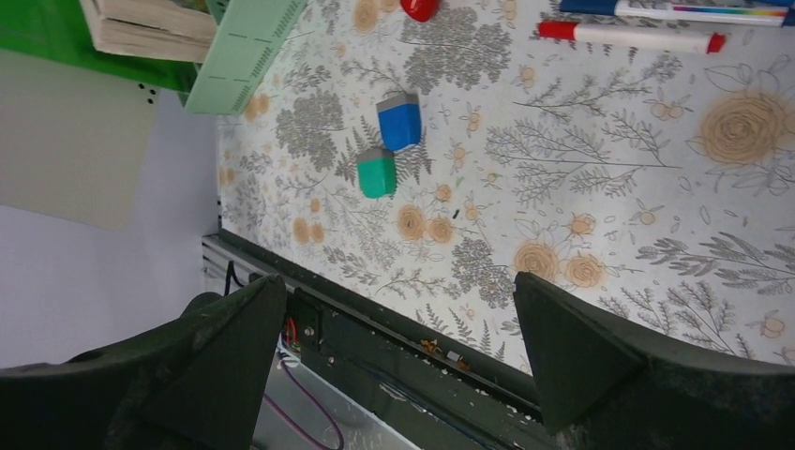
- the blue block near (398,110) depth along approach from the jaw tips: 11in
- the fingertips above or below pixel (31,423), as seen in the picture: above
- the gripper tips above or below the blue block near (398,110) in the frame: below
